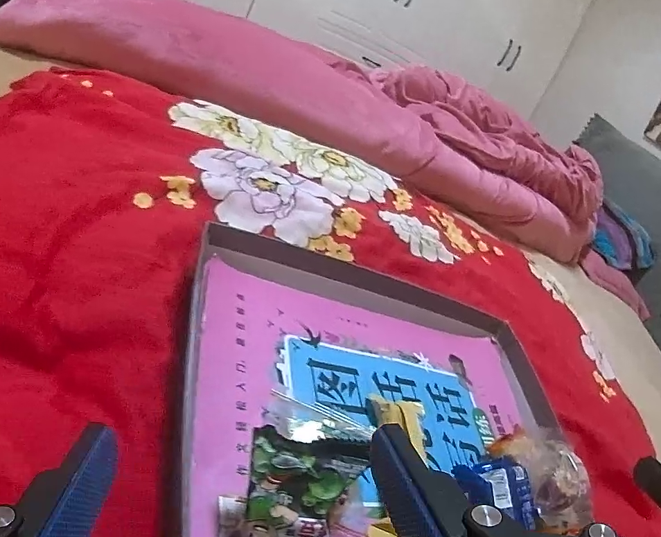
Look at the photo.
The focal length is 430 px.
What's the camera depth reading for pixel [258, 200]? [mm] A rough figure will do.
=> 395 mm.
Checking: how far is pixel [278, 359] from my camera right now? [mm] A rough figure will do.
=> 257 mm.
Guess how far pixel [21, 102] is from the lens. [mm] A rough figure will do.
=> 326 mm.
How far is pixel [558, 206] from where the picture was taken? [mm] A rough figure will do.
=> 992 mm.
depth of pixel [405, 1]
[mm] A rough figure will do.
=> 2262 mm.
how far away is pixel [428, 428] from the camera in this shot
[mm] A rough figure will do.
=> 275 mm.
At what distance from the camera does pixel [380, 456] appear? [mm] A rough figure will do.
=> 106 mm.
